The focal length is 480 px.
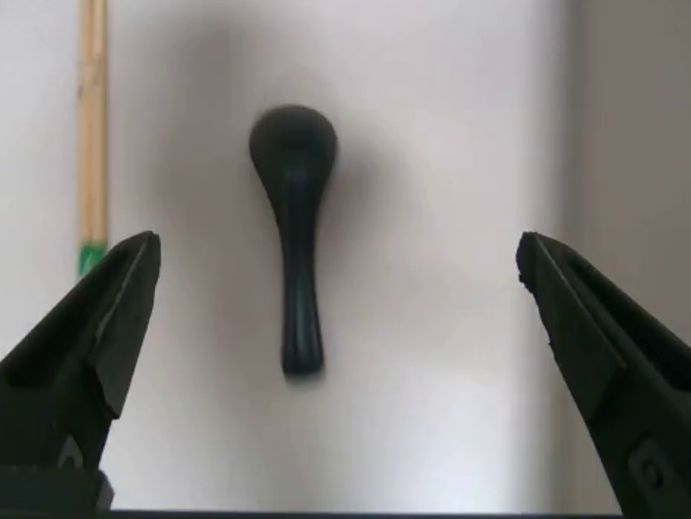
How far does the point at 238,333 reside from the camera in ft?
0.843

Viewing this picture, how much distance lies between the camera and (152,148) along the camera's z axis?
0.259m

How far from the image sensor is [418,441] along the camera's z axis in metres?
0.263

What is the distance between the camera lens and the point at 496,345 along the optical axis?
0.889ft

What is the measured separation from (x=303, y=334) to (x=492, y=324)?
10.4 centimetres

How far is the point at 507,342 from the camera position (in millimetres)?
271

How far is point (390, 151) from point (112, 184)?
0.506 ft

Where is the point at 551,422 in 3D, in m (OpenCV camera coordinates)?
(0.110, 0.087, 0.267)

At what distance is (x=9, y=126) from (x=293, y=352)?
0.634 feet

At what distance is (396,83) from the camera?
0.863 feet

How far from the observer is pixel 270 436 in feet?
0.835

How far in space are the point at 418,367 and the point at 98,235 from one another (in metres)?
0.186

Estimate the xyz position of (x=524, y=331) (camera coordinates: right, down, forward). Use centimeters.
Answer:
(9.7, 4.0, 27.2)

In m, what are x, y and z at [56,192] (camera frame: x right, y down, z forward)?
(-0.155, -0.036, 0.245)

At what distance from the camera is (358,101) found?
0.267 meters

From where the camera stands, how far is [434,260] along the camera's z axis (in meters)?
0.273

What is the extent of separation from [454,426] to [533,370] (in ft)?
0.173

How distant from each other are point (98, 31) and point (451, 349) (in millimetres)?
261
